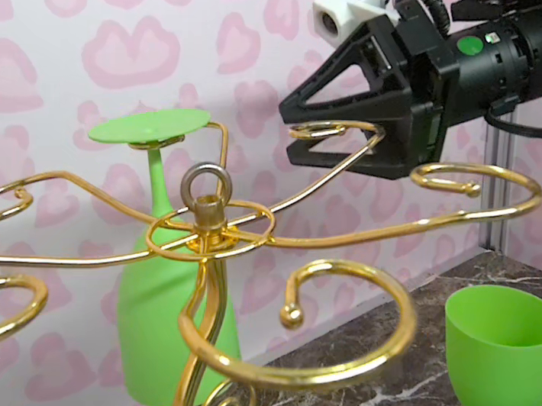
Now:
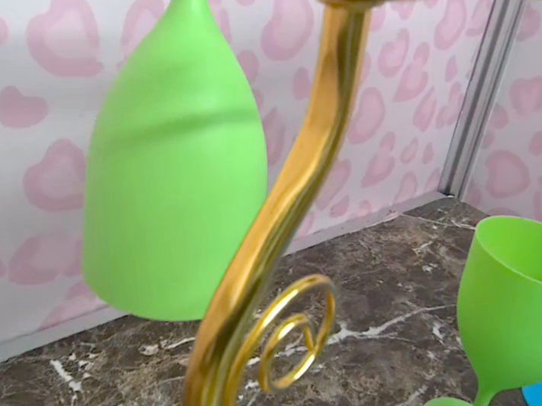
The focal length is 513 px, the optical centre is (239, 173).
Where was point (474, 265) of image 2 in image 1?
[450, 334]
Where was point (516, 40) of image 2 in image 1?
hidden
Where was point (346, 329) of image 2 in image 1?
[381, 394]
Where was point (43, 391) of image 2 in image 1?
out of view
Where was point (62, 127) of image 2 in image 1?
hidden
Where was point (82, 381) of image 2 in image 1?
out of view
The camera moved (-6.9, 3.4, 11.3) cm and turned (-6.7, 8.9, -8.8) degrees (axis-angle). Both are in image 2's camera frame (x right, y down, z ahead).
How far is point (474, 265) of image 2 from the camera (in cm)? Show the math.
Same point in image 1: (450, 334)
Lens distortion: small, but non-square pixels can throw off triangulation
Depth ≈ 33.9 cm
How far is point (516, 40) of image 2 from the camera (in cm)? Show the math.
Same point in image 1: hidden, so can't triangulate
Depth ≈ 75.7 cm
